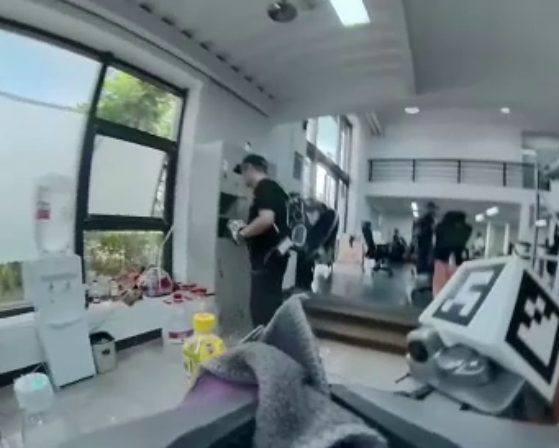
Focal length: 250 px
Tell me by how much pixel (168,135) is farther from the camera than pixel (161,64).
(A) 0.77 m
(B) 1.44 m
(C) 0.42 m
C
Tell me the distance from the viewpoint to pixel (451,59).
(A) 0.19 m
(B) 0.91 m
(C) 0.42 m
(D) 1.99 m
D
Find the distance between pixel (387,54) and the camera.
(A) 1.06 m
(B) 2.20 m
B
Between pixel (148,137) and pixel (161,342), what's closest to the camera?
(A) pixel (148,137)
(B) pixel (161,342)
B
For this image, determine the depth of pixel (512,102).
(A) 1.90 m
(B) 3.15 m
A
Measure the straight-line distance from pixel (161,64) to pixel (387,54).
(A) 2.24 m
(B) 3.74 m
A
